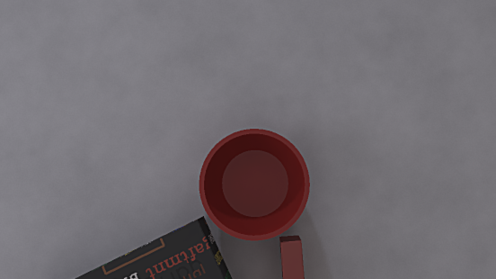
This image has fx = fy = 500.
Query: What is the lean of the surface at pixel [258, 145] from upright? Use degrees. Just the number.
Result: 31
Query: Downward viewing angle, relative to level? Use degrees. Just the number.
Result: 86
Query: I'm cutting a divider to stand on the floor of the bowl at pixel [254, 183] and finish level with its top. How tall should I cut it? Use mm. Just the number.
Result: 32
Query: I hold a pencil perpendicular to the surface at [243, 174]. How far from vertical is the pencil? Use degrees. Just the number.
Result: 0
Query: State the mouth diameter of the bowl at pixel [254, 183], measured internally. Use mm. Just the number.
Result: 81
